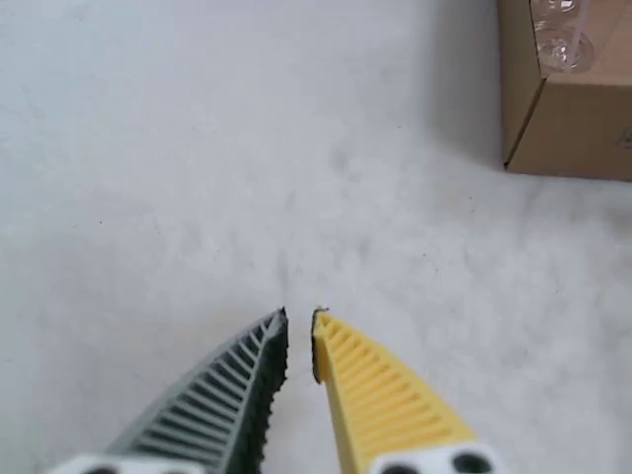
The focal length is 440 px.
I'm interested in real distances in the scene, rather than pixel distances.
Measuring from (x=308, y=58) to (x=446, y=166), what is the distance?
0.10 m

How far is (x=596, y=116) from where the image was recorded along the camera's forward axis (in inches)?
6.63

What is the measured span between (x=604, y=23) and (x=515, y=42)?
0.223 feet

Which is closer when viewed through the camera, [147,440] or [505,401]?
[147,440]

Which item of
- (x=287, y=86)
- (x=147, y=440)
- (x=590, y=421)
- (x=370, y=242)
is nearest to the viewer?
(x=147, y=440)

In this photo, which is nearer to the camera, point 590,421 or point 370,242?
point 590,421

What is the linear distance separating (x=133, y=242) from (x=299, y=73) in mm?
125

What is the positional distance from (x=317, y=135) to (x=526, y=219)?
0.10 metres

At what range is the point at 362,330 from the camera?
0.576 feet

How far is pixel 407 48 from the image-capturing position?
0.807 feet

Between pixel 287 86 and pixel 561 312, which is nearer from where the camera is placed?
pixel 561 312

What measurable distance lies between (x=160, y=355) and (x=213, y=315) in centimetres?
2.5

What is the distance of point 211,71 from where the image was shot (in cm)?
25.2

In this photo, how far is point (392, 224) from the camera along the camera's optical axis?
0.20 meters

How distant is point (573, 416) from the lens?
0.508 feet

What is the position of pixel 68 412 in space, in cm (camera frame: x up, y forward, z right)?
(-6.6, 17.1, -9.5)

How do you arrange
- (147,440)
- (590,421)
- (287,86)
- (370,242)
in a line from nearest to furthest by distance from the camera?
(147,440)
(590,421)
(370,242)
(287,86)

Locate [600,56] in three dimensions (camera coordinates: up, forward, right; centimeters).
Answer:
(9.2, 22.7, 14.4)

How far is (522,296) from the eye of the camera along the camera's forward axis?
0.18 metres

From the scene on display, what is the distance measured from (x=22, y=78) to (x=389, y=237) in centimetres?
23.8

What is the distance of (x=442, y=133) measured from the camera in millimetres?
217

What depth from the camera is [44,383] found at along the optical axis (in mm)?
177

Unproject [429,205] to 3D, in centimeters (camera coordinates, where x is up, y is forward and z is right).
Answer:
(1.4, 19.8, 5.0)
